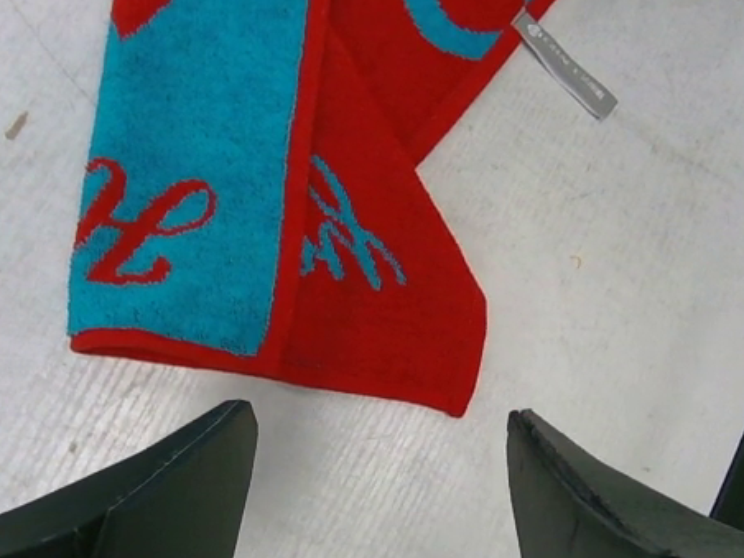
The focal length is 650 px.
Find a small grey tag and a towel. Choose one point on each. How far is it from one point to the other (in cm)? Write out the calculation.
Small grey tag: pixel (595, 97), depth ~ 30.2 cm
Towel: pixel (262, 237), depth ~ 25.5 cm
Offset across the image ~ 16.3 cm
Depth offset = 30.2 - 25.5 = 4.7 cm
Straight-line distance = sqrt(offset across the image**2 + depth offset**2) = sqrt(16.3**2 + 4.7**2) = 17.0 cm
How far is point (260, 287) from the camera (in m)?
0.252
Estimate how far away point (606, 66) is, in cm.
30.5
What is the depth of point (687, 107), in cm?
31.6
